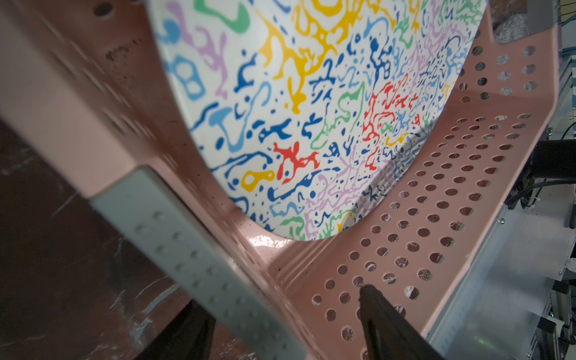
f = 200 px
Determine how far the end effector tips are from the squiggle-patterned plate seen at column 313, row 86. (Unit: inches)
about 3.6 inches

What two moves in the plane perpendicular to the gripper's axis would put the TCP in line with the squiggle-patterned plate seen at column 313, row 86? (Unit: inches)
0.5 inches to the right and 3.2 inches up

